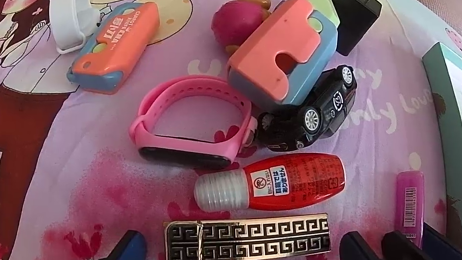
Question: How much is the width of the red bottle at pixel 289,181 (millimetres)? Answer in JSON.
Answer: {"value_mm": 25}

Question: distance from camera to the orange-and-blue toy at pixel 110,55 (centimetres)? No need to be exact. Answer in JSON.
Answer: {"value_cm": 11}

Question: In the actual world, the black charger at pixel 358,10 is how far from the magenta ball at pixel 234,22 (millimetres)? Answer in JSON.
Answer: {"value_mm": 90}

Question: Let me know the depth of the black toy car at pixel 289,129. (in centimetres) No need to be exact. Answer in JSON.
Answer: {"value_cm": 11}

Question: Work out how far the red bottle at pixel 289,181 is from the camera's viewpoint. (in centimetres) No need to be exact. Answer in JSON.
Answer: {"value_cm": 11}

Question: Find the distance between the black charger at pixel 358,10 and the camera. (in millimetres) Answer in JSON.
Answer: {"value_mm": 131}

